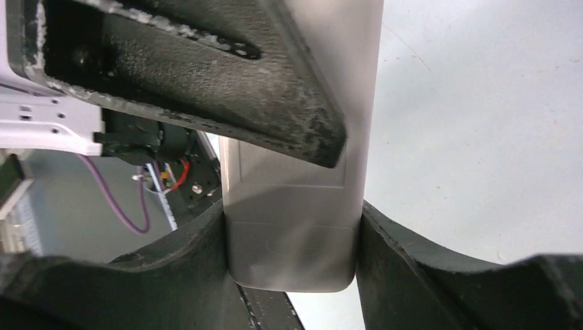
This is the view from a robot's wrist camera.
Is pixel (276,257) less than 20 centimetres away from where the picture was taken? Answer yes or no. yes
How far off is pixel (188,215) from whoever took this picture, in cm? Estimated at 46.8 centimetres.
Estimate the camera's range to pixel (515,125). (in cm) About 31.3 centimetres.
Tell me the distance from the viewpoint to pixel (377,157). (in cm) It's 36.6 centimetres away.
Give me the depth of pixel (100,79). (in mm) Roughly 77 millimetres from the viewpoint.
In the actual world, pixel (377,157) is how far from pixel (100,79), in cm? Straight line: 32.8 centimetres.
